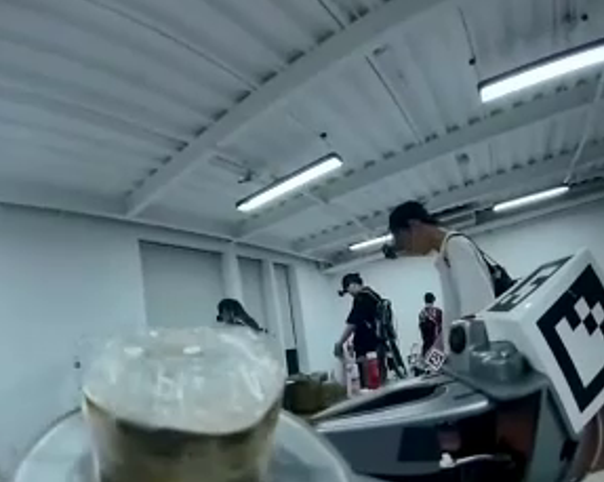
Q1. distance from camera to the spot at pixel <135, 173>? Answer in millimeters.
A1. Maybe 2917 mm.

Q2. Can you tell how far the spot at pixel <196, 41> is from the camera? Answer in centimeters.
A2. 184.3 cm from the camera.

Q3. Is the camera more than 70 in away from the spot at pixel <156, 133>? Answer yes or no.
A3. yes

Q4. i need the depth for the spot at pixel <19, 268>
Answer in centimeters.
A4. 216.1 cm.

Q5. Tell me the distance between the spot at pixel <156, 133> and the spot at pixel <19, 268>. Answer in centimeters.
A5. My estimate is 179.4 cm.

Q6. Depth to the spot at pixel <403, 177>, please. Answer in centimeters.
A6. It's roughly 443.1 cm from the lens.

